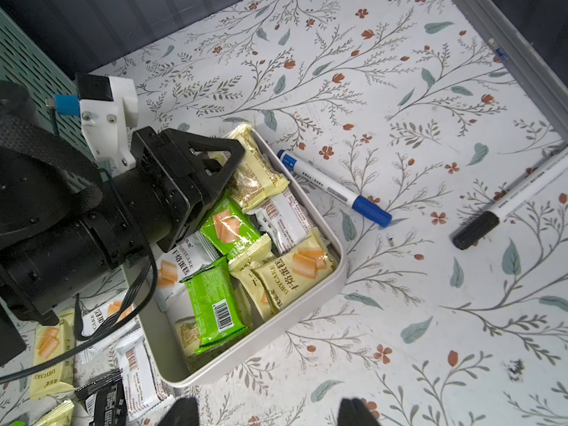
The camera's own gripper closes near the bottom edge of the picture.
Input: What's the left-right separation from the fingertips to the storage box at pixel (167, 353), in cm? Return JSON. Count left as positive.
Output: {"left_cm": 9.9}
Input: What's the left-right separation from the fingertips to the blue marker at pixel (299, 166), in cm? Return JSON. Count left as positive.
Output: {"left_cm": -2.9}
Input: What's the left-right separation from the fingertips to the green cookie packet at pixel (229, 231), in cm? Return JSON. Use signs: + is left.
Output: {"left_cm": 4.6}
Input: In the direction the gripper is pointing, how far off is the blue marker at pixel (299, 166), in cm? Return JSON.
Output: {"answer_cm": 27.0}
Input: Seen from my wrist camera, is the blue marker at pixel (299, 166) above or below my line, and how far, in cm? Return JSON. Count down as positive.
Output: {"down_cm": -1.3}
